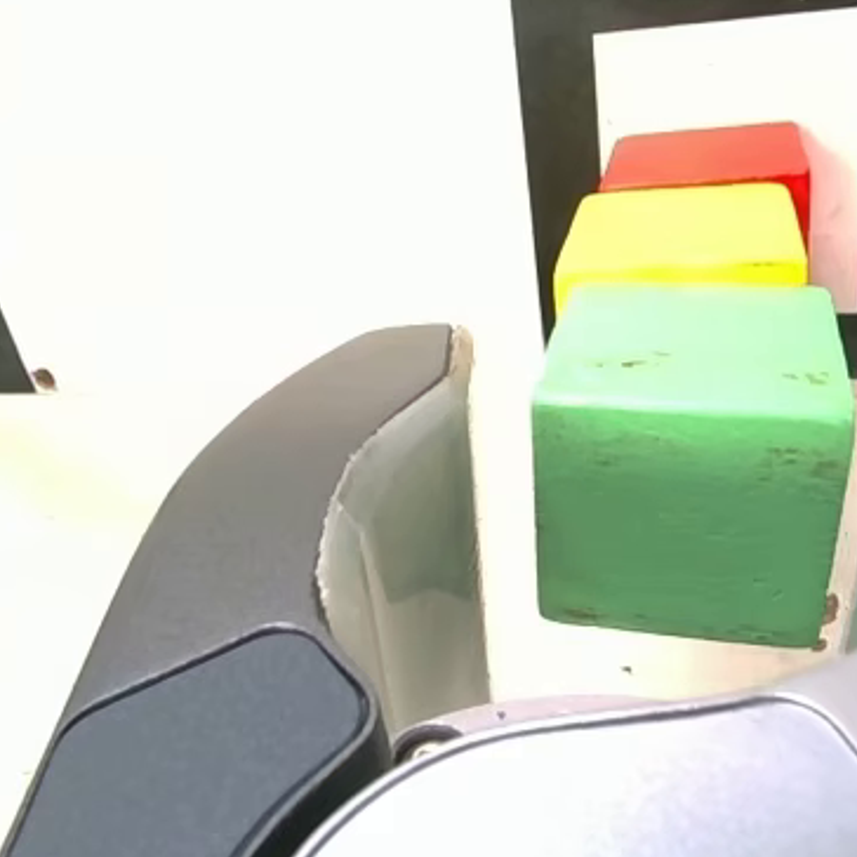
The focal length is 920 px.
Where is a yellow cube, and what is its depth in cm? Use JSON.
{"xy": [674, 236], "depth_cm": 15.7}
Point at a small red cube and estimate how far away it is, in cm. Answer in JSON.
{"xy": [747, 154], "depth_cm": 19.0}
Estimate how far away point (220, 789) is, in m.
0.063
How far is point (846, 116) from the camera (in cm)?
20.5
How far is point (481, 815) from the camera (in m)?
0.056
